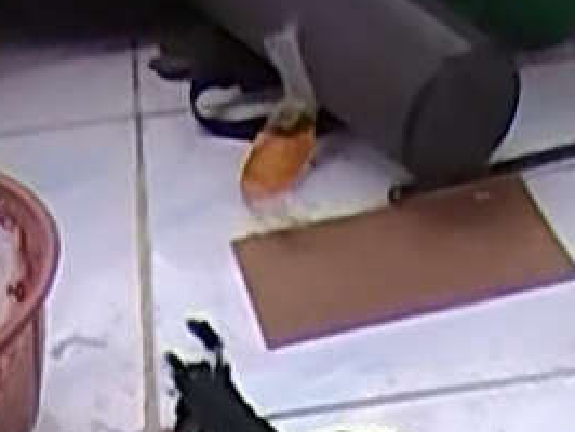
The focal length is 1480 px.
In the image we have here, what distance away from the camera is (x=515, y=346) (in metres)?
0.80

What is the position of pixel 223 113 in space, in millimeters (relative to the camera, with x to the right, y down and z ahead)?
(-43, -70, 1013)

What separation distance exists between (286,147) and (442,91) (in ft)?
0.37

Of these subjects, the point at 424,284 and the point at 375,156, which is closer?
the point at 424,284

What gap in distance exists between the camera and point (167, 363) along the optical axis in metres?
0.79

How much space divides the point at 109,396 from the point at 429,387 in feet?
0.56

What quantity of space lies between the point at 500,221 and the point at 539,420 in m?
0.17

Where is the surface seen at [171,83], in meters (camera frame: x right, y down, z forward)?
(-0.082, -0.094, 1.053)

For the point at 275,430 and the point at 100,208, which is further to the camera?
the point at 100,208

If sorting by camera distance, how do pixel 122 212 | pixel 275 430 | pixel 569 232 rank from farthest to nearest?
pixel 122 212
pixel 569 232
pixel 275 430

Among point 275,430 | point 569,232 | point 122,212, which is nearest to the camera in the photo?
point 275,430

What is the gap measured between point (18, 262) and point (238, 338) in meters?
0.13

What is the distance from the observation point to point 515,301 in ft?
2.66

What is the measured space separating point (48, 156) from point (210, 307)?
232 mm

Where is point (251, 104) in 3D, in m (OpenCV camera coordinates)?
(-0.024, -0.074, 0.987)

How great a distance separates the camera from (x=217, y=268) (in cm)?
86.1

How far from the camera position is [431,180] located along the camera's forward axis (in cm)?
92.2

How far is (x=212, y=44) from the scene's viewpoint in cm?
102.3

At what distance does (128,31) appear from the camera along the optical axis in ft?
3.56

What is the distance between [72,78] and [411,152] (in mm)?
293

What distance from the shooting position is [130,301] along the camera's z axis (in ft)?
2.77

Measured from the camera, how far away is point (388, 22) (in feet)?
3.09

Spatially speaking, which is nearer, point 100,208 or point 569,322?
point 569,322
